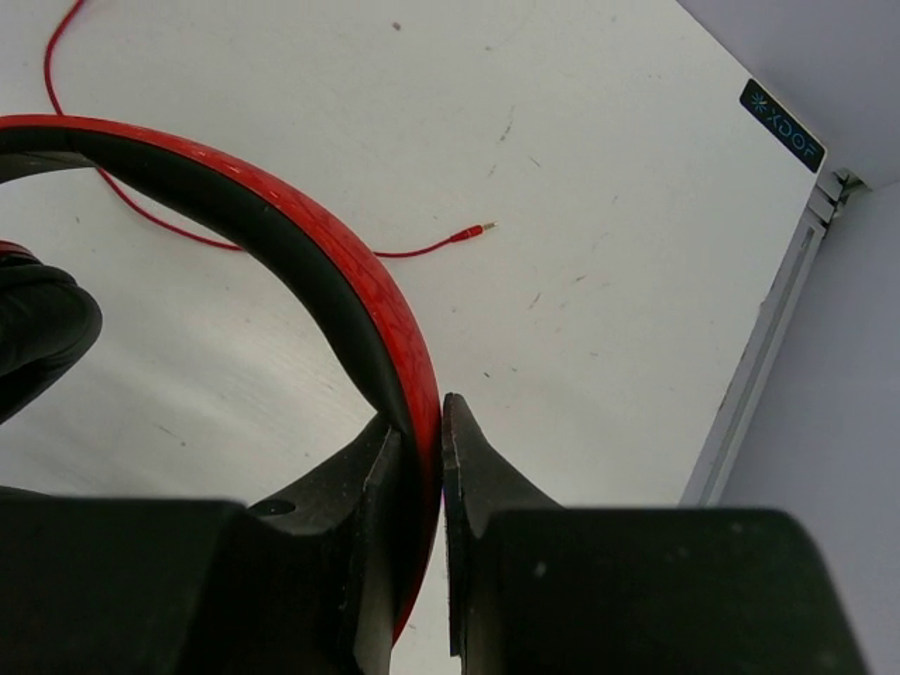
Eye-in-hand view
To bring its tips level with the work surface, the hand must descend 8.8 in.
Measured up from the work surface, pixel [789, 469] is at 0.9 in.
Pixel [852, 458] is 2.7 in above the work surface.
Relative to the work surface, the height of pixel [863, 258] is 0.7 in.
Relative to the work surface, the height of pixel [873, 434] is 3.1 in.
